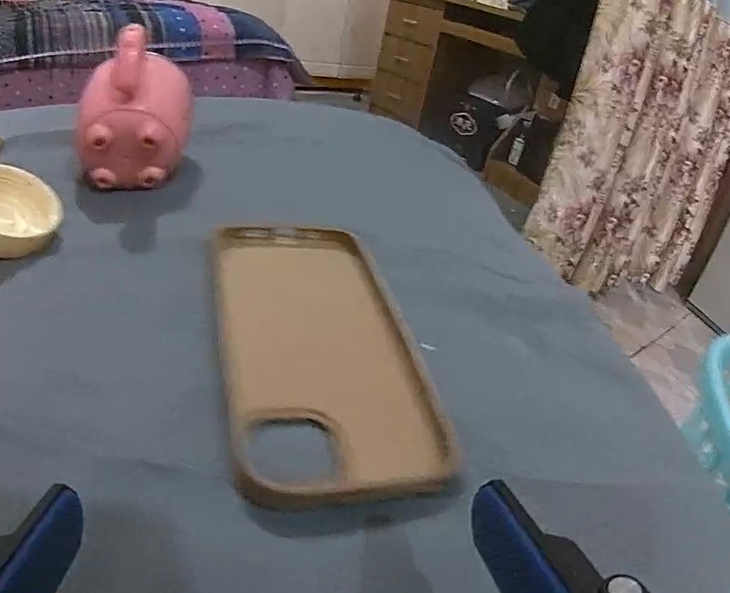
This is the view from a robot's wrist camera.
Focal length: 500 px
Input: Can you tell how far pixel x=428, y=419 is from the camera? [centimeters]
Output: 17.8 centimetres.
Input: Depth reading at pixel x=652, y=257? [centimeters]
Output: 140.0 centimetres.
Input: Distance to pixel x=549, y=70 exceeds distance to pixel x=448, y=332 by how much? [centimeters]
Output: 131.4 centimetres.
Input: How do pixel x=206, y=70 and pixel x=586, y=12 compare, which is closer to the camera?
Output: Pixel x=206, y=70.
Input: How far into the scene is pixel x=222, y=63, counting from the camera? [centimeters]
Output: 109.7 centimetres.
